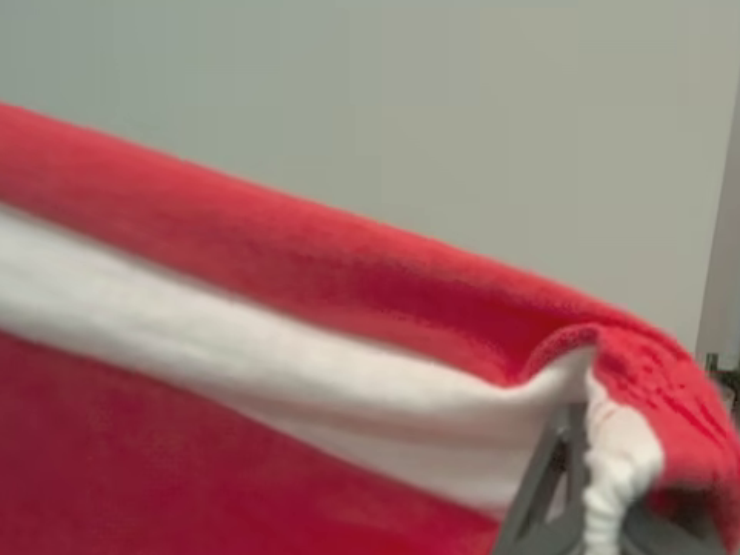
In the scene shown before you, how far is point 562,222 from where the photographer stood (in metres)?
0.580

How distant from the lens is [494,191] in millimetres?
605

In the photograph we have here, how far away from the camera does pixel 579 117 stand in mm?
558

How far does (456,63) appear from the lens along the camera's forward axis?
60.1 centimetres

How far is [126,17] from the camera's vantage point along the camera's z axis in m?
0.758

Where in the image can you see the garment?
[54,501]

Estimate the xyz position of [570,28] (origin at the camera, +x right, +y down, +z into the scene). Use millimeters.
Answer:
(143, -180, 550)

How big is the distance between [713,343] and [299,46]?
0.409m

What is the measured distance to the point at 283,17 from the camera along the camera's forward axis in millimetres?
673

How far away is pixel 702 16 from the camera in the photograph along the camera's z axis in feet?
1.645

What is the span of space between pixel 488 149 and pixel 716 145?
0.175 meters

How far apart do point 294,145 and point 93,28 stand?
0.228 m

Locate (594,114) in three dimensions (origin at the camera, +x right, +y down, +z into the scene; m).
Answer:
(0.163, -0.121, 0.551)

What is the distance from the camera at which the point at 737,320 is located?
523 millimetres
